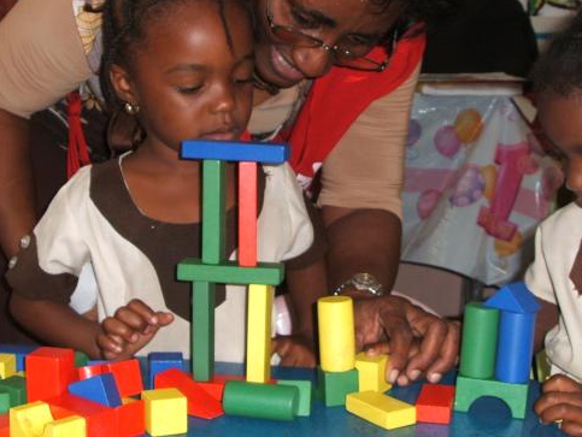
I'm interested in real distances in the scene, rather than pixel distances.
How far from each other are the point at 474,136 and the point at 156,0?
1.46m

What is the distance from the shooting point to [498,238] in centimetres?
271

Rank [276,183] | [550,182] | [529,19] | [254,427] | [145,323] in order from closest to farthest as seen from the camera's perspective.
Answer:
[254,427] → [145,323] → [276,183] → [550,182] → [529,19]

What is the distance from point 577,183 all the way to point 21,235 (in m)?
0.77

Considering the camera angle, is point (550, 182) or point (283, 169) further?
point (550, 182)

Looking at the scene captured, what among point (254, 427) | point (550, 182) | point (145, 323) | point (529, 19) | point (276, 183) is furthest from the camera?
point (529, 19)

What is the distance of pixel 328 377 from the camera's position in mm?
1085

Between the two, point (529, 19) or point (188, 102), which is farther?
point (529, 19)

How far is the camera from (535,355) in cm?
147

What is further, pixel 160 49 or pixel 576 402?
pixel 160 49

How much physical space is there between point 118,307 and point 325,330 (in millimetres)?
343

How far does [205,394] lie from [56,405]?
0.48ft

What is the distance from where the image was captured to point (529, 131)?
267cm

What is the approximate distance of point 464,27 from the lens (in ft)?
9.75

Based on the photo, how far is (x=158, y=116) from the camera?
1396mm

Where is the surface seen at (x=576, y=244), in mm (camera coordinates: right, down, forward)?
(367, 34, 1373)

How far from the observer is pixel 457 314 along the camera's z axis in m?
3.15

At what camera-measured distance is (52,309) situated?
142cm

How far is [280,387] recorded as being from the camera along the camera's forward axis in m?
1.04

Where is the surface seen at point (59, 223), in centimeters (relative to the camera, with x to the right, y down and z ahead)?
(-31, 1, 141)

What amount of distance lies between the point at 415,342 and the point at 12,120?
2.18 ft

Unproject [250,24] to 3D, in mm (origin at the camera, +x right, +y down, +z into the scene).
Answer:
(-54, -256, 1387)

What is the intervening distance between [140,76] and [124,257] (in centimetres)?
24
